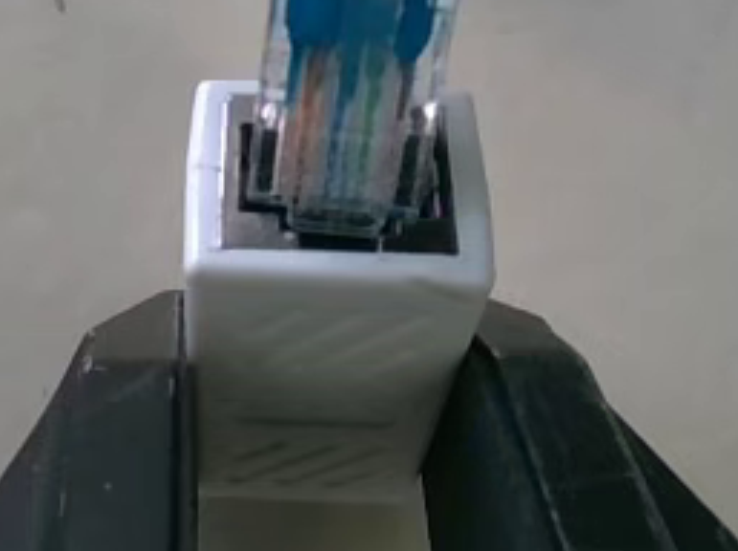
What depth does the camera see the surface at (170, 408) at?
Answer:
roughly 7.5 cm
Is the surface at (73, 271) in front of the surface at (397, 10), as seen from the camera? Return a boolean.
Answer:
false
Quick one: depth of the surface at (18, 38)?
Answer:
roughly 11.6 cm
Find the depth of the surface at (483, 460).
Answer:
roughly 7.9 cm
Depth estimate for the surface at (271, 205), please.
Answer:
roughly 8.0 cm
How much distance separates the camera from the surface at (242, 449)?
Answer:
roughly 9.1 cm
